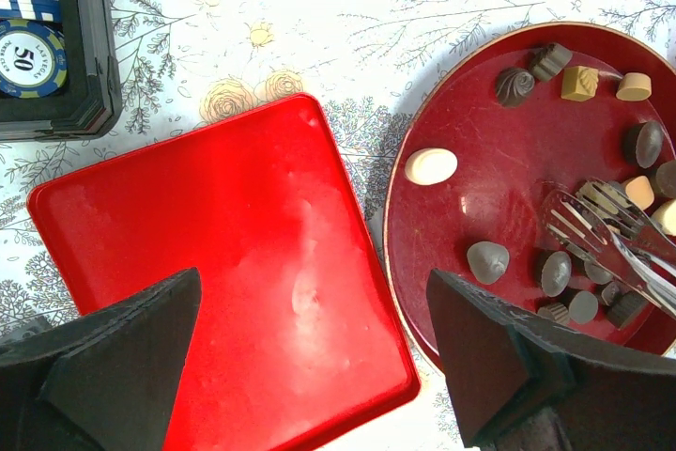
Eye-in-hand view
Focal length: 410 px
Would shifting the red lid to the right, in the camera's view, reduce its clearance from the blue-edged poker chip @ 23,58?
(A) no
(B) yes
=> (A) no
If a tool sits on the left side of the red lid in the camera's view and pushes it sideways, will the red lid move away from the gripper?
(A) yes
(B) no
=> (B) no
Were the photo printed and hung upside down on a wall, which of the blue-edged poker chip @ 23,58 or the red lid would be seen nearer the ceiling?
(A) the red lid
(B) the blue-edged poker chip
=> (A) the red lid
